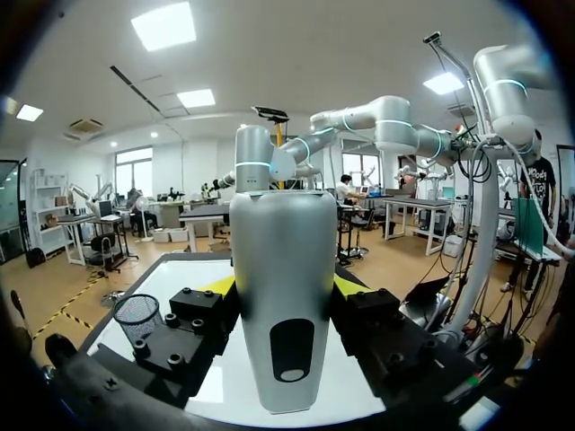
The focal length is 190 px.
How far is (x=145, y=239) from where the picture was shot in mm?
3336

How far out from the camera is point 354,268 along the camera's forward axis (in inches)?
84.97

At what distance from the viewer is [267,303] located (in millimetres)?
80

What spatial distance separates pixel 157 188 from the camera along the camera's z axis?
4651mm

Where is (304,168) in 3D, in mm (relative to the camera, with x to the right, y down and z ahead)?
(200, -489, 2199)

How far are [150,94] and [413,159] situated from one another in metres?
7.03

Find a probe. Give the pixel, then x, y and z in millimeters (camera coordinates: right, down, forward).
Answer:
(283, 297), at (-2, 40, 80)

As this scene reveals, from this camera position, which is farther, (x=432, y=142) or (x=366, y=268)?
(x=366, y=268)

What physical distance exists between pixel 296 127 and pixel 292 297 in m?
5.11

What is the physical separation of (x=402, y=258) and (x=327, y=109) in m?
3.24

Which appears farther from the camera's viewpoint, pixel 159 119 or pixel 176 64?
pixel 159 119

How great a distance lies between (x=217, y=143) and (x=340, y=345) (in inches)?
217.20

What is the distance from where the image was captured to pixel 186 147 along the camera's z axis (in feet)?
15.46

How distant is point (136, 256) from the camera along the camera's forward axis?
7.687 feet

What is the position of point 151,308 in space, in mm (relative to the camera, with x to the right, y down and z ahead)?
(-227, 165, 225)

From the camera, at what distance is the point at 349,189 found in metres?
4.26

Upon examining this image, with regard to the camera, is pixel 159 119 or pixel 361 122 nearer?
pixel 361 122

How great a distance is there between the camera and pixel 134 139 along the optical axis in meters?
3.57
